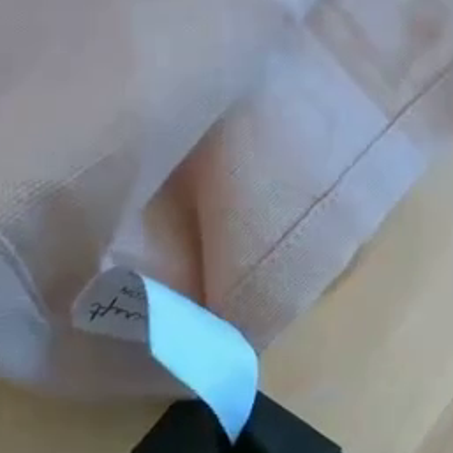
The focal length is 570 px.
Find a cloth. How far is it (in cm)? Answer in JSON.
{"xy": [182, 131], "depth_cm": 10.7}
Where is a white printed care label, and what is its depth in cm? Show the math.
Position in the image: (127, 309)
Endpoints: (91, 280), (254, 399)
Apparent span = sqrt((254 - 91)^2 + (399 - 280)^2) = 202 px
Actual span: about 3.5 cm
Depth = focal length * actual span / apparent span = 570 * 3.5 / 202 = 9.9 cm
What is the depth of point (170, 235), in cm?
11.3
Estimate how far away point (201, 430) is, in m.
0.080
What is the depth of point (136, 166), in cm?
10.4
